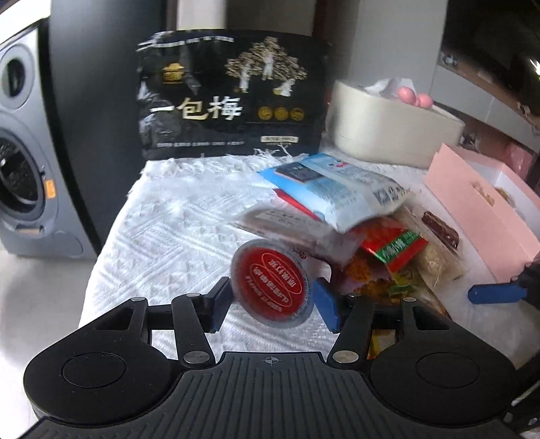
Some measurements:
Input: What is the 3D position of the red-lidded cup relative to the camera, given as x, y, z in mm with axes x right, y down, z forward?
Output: (0, 31, 131)
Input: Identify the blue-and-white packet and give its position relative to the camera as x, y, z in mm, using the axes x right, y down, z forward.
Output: (52, -28, 205)
